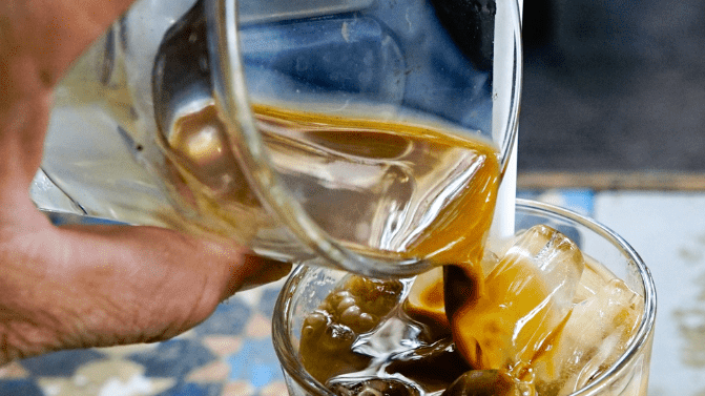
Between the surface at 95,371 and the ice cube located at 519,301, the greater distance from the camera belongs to the surface at 95,371.
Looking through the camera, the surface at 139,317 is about 311 mm away.
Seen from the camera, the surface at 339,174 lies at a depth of 326 mm.
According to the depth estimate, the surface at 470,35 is 340 mm from the camera.
